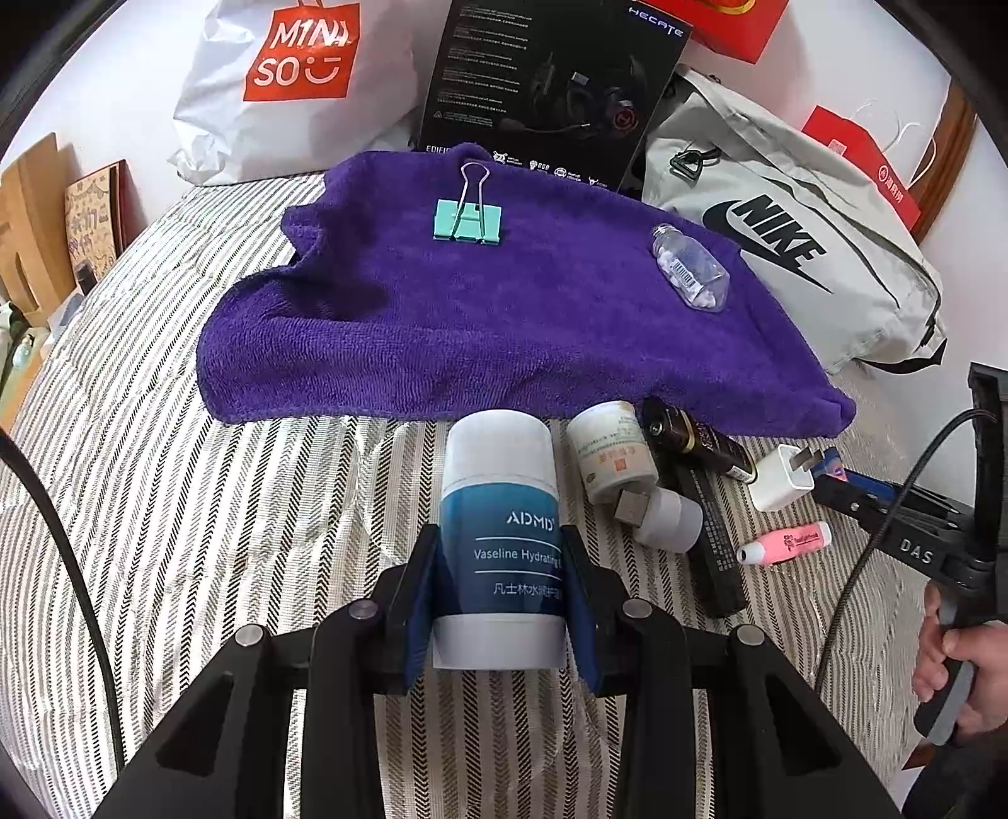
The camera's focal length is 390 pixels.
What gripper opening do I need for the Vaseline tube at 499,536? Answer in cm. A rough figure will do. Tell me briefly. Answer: From the image, the width of the Vaseline tube at 499,536 is estimated at 3 cm.
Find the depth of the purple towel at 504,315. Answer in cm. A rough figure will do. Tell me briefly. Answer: The purple towel at 504,315 sits 19 cm from the camera.
